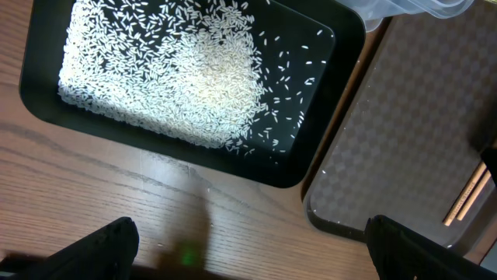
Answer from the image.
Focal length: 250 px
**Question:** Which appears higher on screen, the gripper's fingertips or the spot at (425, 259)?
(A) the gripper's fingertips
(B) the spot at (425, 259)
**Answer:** A

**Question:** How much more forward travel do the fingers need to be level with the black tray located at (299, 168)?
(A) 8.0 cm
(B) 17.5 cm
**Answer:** B

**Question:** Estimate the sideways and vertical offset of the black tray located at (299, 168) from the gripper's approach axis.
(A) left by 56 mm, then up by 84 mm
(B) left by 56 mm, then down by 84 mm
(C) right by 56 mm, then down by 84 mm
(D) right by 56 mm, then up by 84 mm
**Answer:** C

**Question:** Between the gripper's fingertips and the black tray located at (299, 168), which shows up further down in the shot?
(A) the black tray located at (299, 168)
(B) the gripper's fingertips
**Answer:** B

